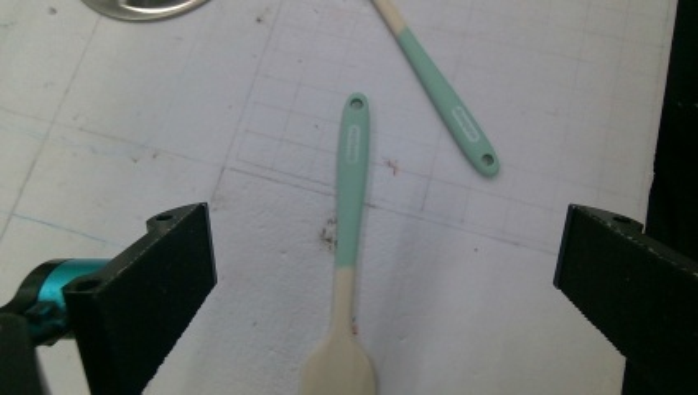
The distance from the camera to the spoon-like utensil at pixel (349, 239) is 20.9 centimeters.
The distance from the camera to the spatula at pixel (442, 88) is 22.0 centimeters.
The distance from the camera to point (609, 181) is 20.6 centimeters.
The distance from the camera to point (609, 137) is 21.1 centimeters.
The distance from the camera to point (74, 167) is 23.1 centimeters.
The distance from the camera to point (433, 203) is 21.1 centimeters.
